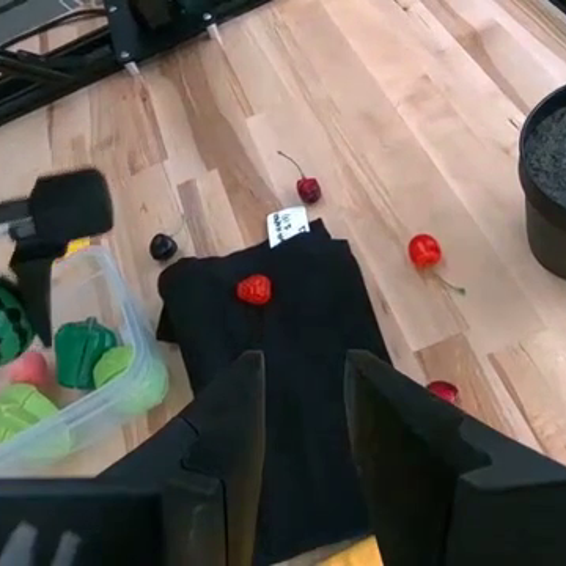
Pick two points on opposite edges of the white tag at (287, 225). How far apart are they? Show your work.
Real size ≈ 3.6 cm
Opposite edges: (267, 231), (306, 220)
Size in the image = √((306 - 267)² + (231 - 220)²) = 41 px
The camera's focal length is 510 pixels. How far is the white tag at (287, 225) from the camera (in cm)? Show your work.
Distance from the camera = focal length · real size / size in the image = 510 · 3.6 / 41 = 44.8 cm
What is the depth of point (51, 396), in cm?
40.7
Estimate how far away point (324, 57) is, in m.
0.546
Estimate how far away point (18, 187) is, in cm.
57.2
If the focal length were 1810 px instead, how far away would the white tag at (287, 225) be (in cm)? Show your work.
Distance from the camera = focal length · real size / size in the image = 1810 · 3.6 / 41 = 158.9 cm
